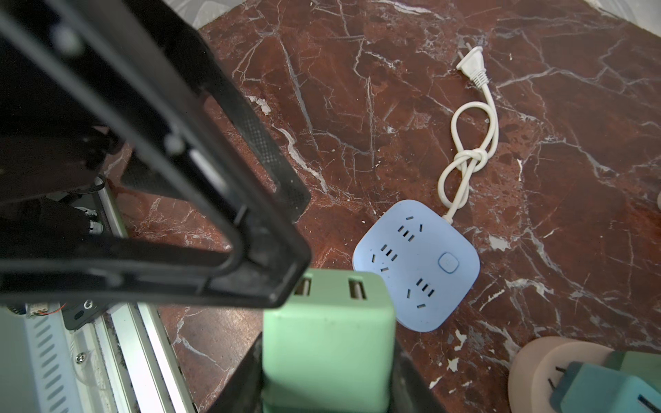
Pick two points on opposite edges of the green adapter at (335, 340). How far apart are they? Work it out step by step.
True size ≈ 3.8 cm
Edges: (263, 339), (394, 342)
Size in the image = sqrt((394 - 263)^2 + (342 - 339)^2) = 131 px
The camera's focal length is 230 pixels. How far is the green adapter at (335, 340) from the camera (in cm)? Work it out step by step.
Distance from the camera = focal length * true size / size in the image = 230 * 3.8 / 131 = 6.7 cm
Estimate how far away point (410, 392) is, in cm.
6.3
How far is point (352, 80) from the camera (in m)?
0.341
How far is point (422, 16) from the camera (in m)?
0.370
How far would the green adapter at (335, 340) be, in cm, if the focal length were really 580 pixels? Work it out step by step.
Distance from the camera = focal length * true size / size in the image = 580 * 3.8 / 131 = 16.8 cm
